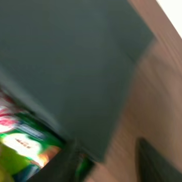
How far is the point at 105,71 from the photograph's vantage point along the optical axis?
0.209m

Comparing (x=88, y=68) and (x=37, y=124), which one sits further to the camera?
(x=88, y=68)

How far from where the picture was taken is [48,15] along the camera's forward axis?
18.0cm

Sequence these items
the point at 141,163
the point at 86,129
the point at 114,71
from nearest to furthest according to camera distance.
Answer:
the point at 141,163 < the point at 86,129 < the point at 114,71

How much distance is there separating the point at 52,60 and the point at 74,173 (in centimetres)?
10.6

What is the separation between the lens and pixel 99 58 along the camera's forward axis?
213mm

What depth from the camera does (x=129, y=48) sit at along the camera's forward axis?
10.74 inches

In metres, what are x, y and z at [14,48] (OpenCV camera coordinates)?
(-0.062, -0.034, 0.138)

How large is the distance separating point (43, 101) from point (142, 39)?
22.4cm

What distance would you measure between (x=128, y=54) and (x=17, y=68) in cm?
18.7

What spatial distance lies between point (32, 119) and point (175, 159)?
29.1 centimetres

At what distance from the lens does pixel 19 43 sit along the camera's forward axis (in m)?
0.143

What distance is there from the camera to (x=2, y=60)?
128 mm

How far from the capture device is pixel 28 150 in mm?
141

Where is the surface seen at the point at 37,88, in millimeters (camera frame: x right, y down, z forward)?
(-43, -2, 138)

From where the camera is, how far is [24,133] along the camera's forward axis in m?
0.142

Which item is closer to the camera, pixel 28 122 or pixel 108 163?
pixel 28 122
